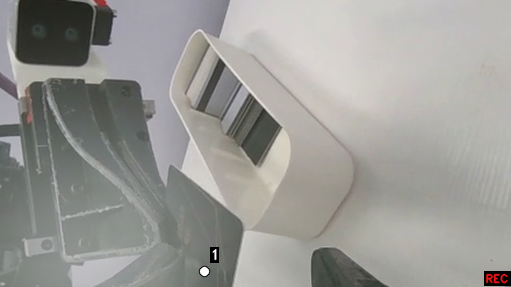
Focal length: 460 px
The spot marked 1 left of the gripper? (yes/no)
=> yes
